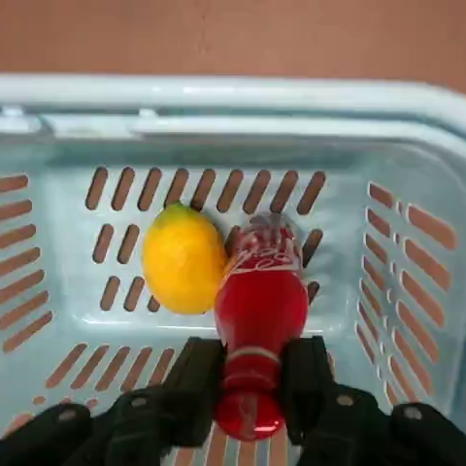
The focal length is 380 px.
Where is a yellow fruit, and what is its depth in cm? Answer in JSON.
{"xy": [183, 258], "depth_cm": 26.2}
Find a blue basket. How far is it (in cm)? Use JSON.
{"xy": [442, 145], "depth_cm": 11.9}
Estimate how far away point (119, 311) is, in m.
0.34
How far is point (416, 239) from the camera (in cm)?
20.0
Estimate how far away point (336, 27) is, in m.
0.27
